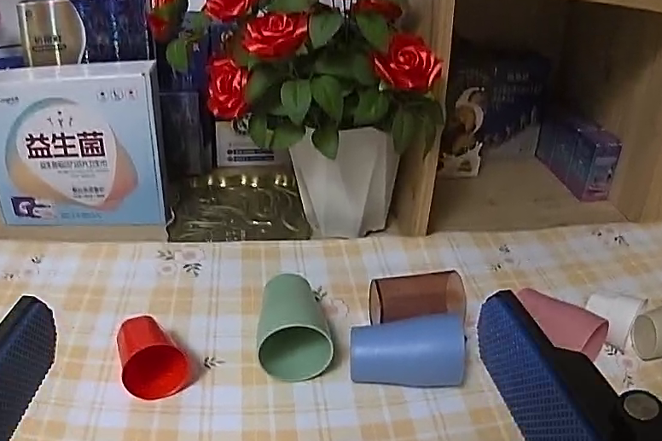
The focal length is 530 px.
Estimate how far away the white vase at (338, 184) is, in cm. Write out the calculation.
Real span ≈ 12.8 cm
Endpoints: (300, 189), (394, 179)
Span in pixels = √((394 − 300)² + (189 − 179)²) = 95 px
Depth = focal length × real span ÷ span in pixels = 530 × 12.8 ÷ 95 = 71.4 cm
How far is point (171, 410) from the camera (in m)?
0.436
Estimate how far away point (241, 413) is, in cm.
43.5
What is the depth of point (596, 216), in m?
0.761
